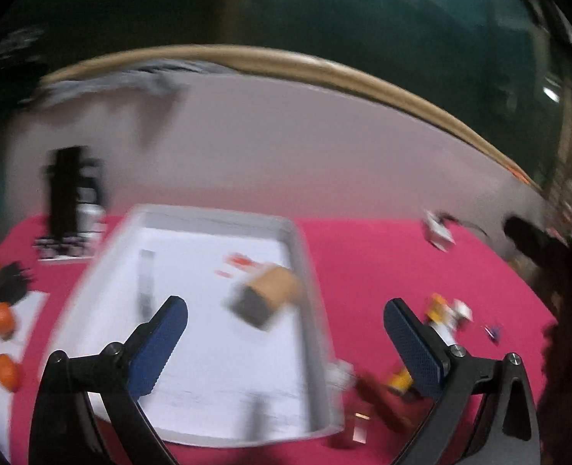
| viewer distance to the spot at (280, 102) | 34 cm |
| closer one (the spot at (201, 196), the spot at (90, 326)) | The spot at (90, 326) |
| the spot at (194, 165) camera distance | 35 cm |
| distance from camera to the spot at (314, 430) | 15 cm |
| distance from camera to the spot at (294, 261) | 32 cm |
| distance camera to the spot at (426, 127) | 42 cm |
